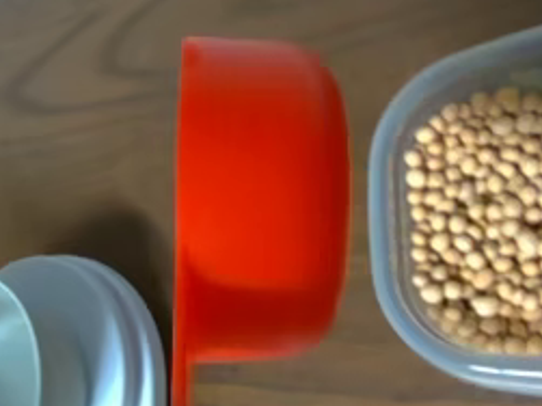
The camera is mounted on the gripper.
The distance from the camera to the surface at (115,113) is 17.2 in.
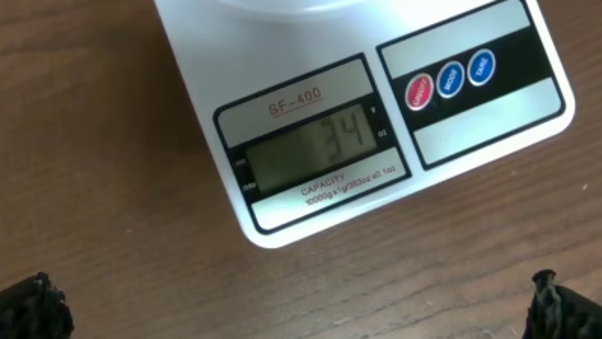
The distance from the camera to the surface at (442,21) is 8.1 in.
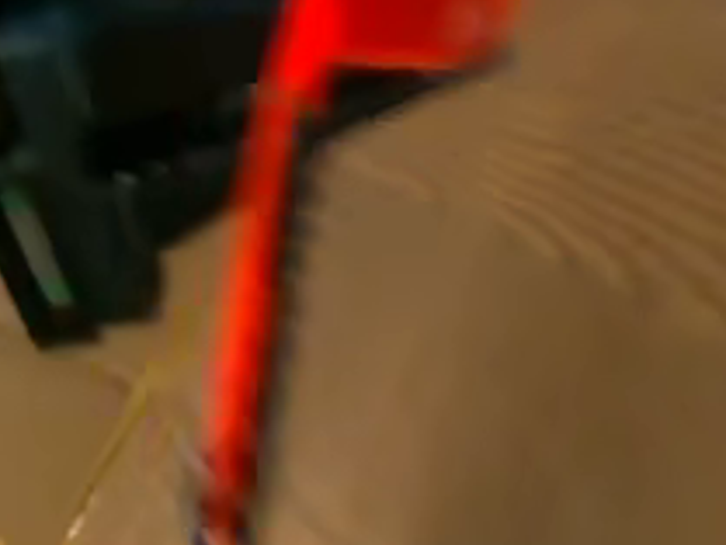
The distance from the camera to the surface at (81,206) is 7.8 in.
